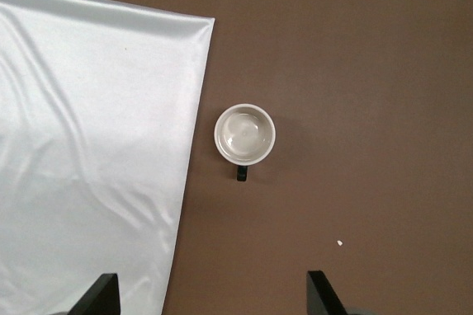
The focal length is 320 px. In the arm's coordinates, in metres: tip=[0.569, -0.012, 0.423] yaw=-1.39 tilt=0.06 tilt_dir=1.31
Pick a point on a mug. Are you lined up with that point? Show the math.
Mug: pixel (244, 133)
Going straight down, the gripper lands at: (238, 172)
Error right in the image ≈ 0.012 m
Error up in the image ≈ 0.069 m
Image right, in the arm's axes = (cos(yaw), sin(yaw)) = (cos(-1.39), sin(-1.39)) = (0.180, -0.984)
Image up, in the arm's axes = (-sin(yaw), cos(yaw)) = (0.984, 0.180)
Move = error right × image right + error up × image up = 0.012 × (0.180, -0.984) + 0.069 × (0.984, 0.180) = (0.070, 0.001) m
Target = tip + move = (0.569, -0.012) + (0.070, 0.001) = (0.639, -0.011) m
Length of the move = √(0.070² + 0.001²) = 0.070 m
Lined up (within 0.02 m)? 0.070 ≥ 0.02, so no
